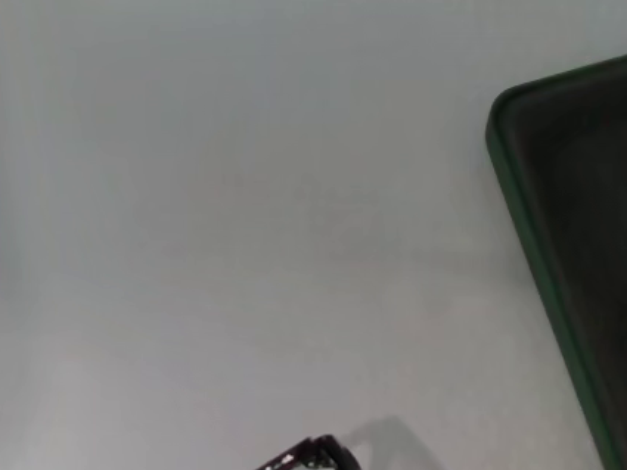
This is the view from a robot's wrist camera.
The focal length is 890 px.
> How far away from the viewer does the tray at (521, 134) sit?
209 mm
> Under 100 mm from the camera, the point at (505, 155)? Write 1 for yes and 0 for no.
0
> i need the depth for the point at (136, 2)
233 mm
